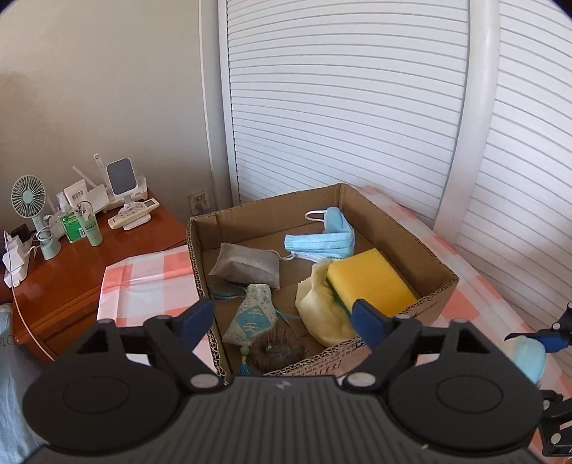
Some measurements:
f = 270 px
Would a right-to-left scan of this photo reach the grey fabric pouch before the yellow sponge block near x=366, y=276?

no

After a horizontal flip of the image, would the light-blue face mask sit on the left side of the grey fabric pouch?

yes

